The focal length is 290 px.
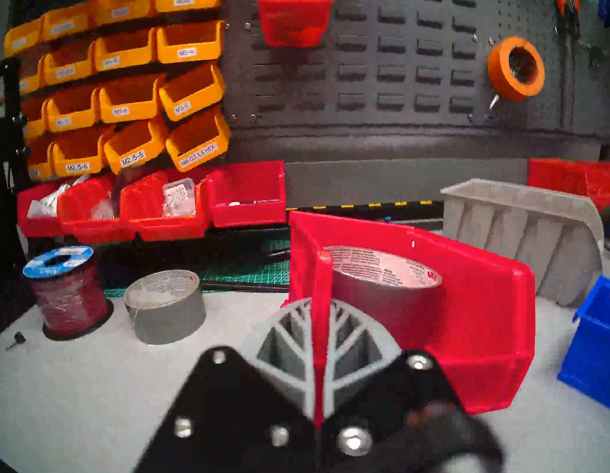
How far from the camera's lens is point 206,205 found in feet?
1.23

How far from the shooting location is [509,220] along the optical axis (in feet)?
1.14

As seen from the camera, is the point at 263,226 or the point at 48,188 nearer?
the point at 48,188

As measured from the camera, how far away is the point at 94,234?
36.2cm

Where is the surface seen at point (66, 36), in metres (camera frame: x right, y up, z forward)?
(-0.399, 0.325, 0.364)

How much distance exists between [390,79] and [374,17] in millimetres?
111

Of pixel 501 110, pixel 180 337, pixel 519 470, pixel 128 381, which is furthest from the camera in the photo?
pixel 501 110

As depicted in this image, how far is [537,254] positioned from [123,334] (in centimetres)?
53.3

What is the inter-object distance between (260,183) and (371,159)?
0.23 meters

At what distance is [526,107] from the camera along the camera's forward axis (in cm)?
50.9

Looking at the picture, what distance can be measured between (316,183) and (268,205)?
6.07 inches

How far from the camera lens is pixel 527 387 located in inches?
8.80

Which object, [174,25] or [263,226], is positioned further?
[263,226]

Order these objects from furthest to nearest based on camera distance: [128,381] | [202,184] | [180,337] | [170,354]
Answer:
[202,184] > [180,337] > [170,354] > [128,381]

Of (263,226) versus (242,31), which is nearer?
(242,31)

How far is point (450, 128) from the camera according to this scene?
522 millimetres

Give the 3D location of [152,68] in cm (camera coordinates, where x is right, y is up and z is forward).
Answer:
(-26.5, 28.7, 44.6)

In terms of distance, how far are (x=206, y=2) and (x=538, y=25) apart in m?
0.65

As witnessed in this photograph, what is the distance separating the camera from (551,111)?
514mm

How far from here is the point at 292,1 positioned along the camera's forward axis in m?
0.29

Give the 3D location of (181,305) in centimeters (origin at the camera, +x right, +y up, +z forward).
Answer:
(-13.6, -7.6, 30.8)

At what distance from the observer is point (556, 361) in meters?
0.24

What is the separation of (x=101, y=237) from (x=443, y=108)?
0.61 metres
